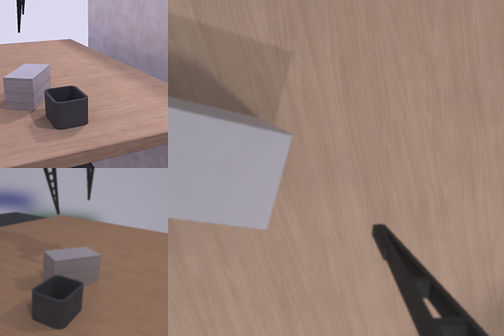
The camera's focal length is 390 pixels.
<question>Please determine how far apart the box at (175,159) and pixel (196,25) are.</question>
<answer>The estimated distance from pixel (196,25) to the box at (175,159) is 11.8 centimetres.</answer>
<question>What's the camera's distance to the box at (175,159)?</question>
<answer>The scene depth at the box at (175,159) is 22.5 centimetres.</answer>
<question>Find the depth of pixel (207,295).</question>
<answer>The range from the camera to pixel (207,295) is 34.5 centimetres.</answer>
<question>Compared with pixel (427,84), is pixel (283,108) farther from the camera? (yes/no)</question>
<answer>no</answer>
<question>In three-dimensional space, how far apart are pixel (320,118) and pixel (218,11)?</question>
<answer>The straight-line distance between pixel (320,118) and pixel (218,11) is 12.6 centimetres.</answer>
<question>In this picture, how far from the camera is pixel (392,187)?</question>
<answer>Pixel (392,187) has a depth from the camera of 41.0 centimetres.</answer>
